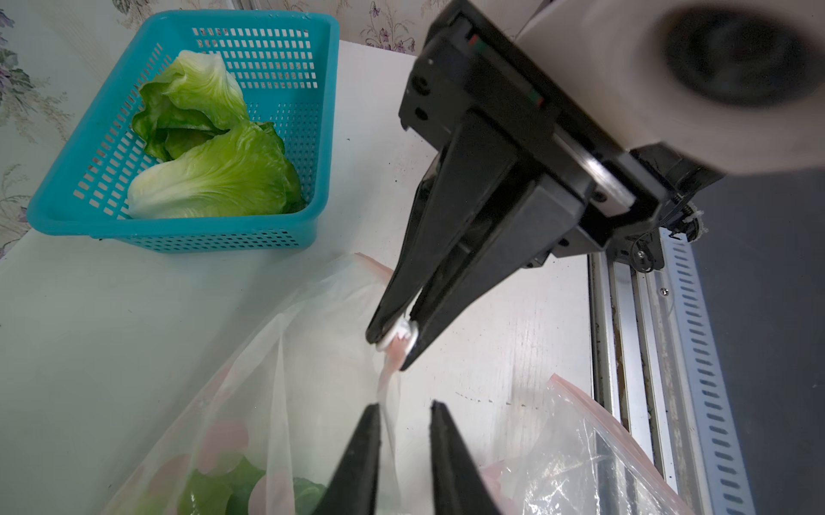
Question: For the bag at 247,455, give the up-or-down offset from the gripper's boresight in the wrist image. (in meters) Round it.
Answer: down by 0.19m

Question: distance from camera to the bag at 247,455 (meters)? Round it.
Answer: ~0.27m

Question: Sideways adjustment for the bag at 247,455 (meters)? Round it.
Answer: left by 0.15m

